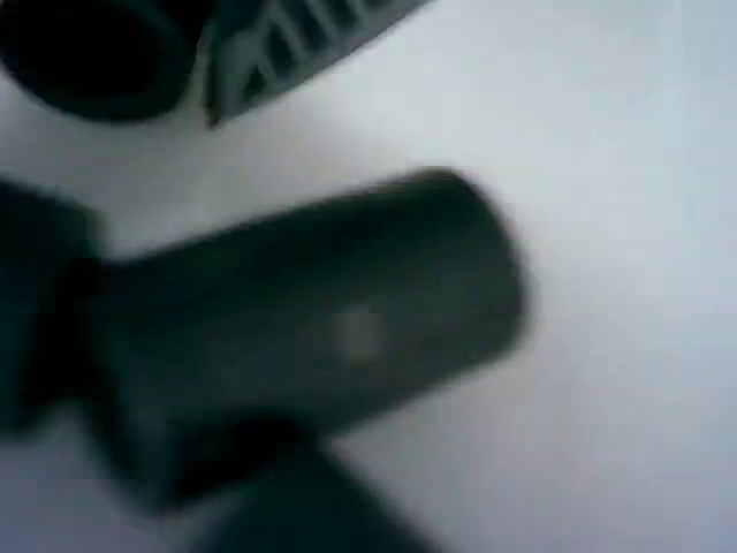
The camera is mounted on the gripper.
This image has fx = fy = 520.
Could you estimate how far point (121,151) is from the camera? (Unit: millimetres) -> About 119 millimetres.
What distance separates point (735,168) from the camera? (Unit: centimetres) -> 11.5 centimetres from the camera.
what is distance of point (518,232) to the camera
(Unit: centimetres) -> Around 12.6 centimetres.
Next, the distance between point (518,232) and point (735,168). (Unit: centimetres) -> About 4.8 centimetres apart.
